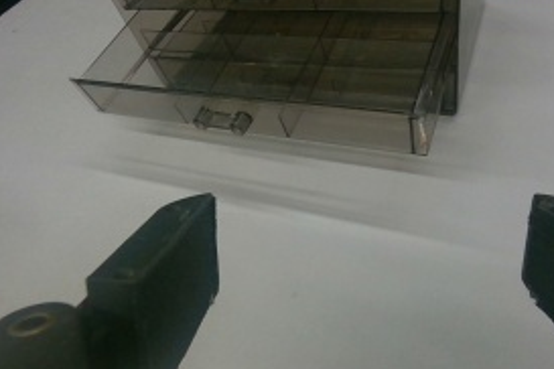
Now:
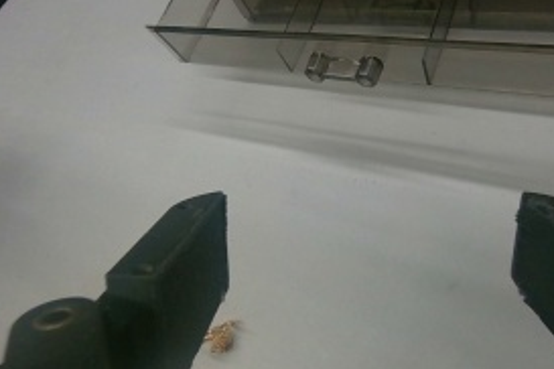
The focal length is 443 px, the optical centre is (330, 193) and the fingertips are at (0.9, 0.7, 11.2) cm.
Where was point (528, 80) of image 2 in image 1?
[352, 134]
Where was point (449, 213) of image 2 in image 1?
[301, 239]
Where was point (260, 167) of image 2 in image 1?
[155, 202]
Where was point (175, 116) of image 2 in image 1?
[89, 159]
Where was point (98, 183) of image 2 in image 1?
[6, 213]
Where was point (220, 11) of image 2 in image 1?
[139, 75]
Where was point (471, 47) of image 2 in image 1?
[309, 108]
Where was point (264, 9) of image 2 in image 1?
[180, 78]
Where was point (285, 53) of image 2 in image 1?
[181, 108]
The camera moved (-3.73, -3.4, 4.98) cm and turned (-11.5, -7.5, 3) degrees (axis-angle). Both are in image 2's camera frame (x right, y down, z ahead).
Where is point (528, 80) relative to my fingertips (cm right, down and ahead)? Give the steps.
Match in image 1: (352, 134)
Lens distortion: small
With the camera's turn undone = (352, 134) rotated by (11.5, 7.5, -3) degrees = (408, 35)
Shift in x = 408 - 528 = -120 px
Pixels from centre = 408 - 330 = 78 px
Depth = (focal length * move right - pixels from centre * move ahead) / shift = (443 * (-3.73) - 78 * 4.98) / (-120) = (-1652.39 - 388.44) / (-120) = -2040.83 / (-120) = 17.0 cm
Right of the camera = (x - centre x) * depth / focal length = (528 - 330) * 17.0 / 443 = 7.6 cm
Down from the camera = (y - centre y) * depth / focal length = (80 - 193) * 17.0 / 443 = -4.3 cm
Offset = (right, down, depth) - fingertips = (7.6, -4.3, 17.0) - (0.9, 0.7, 11.2) = (6.7, -5.0, 5.8) cm
If I closed now, would that point be between the fingertips? no
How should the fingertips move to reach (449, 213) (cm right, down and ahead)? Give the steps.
Match in image 1: (301, 239)
Lens distortion: small
With the camera's turn undone = (301, 239) rotated by (11.5, 7.5, -3) degrees = (359, 150)
Shift in x = 359 - 449 = -90 px
Pixels from centre = 359 - 330 = 29 px
Depth = (focal length * move right - pixels from centre * move ahead) / shift = (443 * (-3.73) - 29 * 4.98) / (-90) = (-1652.39 - 144.42) / (-90) = -1796.81 / (-90) = 20.0 cm
Right of the camera = (x - centre x) * depth / focal length = (449 - 330) * 20.0 / 443 = 5.4 cm
Down from the camera = (y - centre y) * depth / focal length = (213 - 193) * 20.0 / 443 = 0.9 cm
Offset = (right, down, depth) - fingertips = (5.4, 0.9, 20.0) - (0.9, 0.7, 11.2) = (4.5, 0.2, 8.8) cm
If I closed now, would that point be between the fingertips? no
